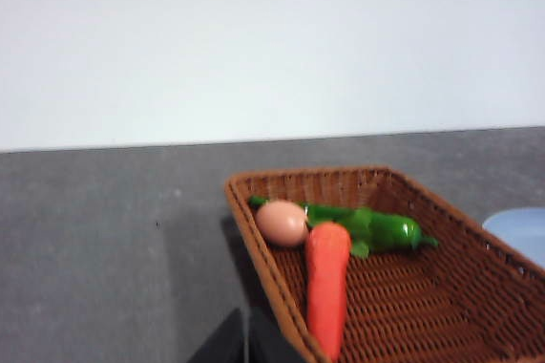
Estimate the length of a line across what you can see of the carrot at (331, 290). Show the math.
Real size ≈ 2.9 cm
Edges: (307, 289), (345, 292)
Apparent size = √((345 − 307)² + (292 − 289)²) = 38 px
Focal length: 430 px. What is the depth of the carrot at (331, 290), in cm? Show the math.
Distance = focal length × real size ÷ apparent size = 430 × 2.9 ÷ 38 = 32.8 cm
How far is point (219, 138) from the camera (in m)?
0.748
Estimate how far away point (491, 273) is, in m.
0.334
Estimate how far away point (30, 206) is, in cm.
51.5
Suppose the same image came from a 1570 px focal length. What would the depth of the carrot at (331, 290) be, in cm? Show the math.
Distance = focal length × real size ÷ apparent size = 1570 × 2.9 ÷ 38 = 119.8 cm
